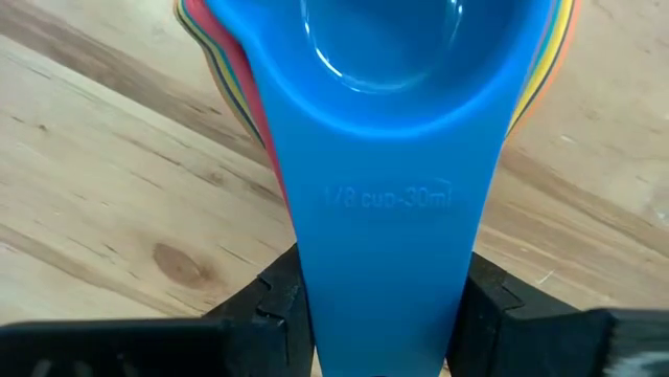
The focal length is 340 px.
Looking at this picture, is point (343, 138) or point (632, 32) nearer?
point (343, 138)

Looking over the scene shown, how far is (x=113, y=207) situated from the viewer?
159 mm

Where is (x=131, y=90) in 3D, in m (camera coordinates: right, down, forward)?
(-0.089, -0.042, 0.142)

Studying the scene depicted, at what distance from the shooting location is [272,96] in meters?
0.063

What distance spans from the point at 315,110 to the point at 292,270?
0.037 metres

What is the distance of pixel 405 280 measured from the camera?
7.6cm

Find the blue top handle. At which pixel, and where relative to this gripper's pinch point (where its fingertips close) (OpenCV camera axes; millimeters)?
(382, 241), offset (-2, -8, -37)

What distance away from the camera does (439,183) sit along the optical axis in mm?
68

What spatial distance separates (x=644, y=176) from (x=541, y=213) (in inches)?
1.58

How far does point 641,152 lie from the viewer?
0.430ft

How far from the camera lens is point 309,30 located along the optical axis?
0.070m

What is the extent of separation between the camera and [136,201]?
0.514 ft

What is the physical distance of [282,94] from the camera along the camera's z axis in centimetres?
6.2

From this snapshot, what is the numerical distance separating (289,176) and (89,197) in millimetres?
141

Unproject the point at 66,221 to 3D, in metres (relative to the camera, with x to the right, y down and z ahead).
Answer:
(-0.134, 0.015, 0.163)

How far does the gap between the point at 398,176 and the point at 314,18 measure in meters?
0.037

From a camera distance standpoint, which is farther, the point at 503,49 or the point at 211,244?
the point at 211,244

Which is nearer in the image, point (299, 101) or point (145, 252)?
point (299, 101)
